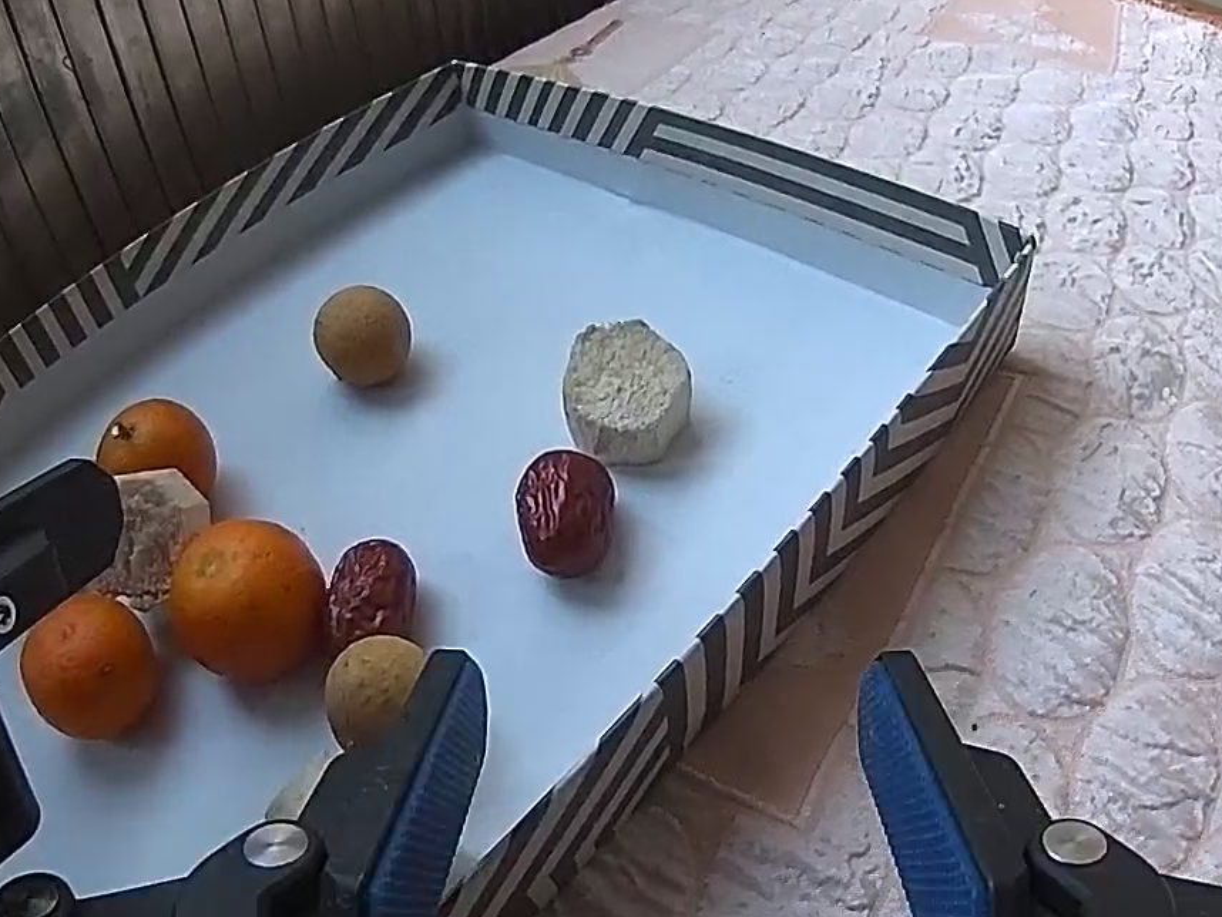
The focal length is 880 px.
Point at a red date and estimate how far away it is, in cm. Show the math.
Pixel: (567, 497)
Endpoints: (565, 449), (565, 577)
Apparent size = 577 - 449 = 128 px
Actual size ≈ 2.7 cm
Distance = focal length · actual size / apparent size = 880 · 2.7 / 128 = 18.6 cm
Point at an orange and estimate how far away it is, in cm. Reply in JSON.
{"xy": [242, 587], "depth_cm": 15.7}
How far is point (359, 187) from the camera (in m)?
0.296
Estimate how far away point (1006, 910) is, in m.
0.068
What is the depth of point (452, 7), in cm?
51.4
